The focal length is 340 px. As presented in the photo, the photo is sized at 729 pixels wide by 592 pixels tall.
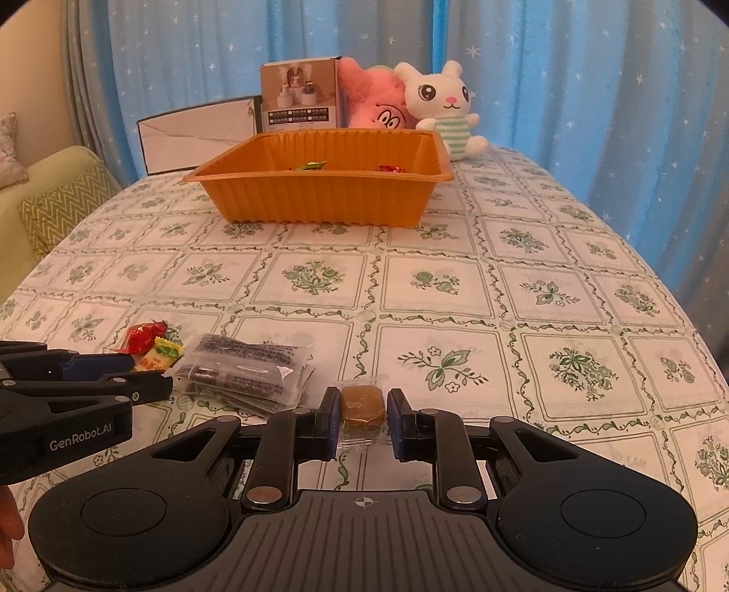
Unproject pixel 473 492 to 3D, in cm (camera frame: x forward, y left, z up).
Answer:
(5.7, -2.1, -3.4)

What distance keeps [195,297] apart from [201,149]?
441mm

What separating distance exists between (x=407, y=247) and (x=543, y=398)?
0.605 ft

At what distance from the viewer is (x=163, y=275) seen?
0.292 meters

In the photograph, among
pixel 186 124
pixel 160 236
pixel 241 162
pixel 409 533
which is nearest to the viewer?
pixel 409 533

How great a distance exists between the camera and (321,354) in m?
0.217

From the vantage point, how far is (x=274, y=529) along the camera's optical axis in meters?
0.047

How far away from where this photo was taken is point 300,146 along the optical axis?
45.2 centimetres

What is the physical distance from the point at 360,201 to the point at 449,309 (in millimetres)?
142

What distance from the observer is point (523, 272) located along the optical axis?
0.284 meters

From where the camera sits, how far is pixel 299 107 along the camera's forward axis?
0.507 meters

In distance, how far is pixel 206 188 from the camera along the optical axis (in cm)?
32.0

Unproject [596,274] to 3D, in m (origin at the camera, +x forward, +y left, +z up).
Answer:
(0.282, -0.232, 0.040)

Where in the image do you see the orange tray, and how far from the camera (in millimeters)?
(319, 201), 322 millimeters

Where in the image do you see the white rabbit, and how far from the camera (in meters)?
(444, 107), 0.467 meters

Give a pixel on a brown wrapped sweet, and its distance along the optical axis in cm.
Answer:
(362, 403), 13.2 cm

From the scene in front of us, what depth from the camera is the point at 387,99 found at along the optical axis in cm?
50.2

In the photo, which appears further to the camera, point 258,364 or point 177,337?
point 177,337

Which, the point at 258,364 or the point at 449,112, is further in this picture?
the point at 449,112

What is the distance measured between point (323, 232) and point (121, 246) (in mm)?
270
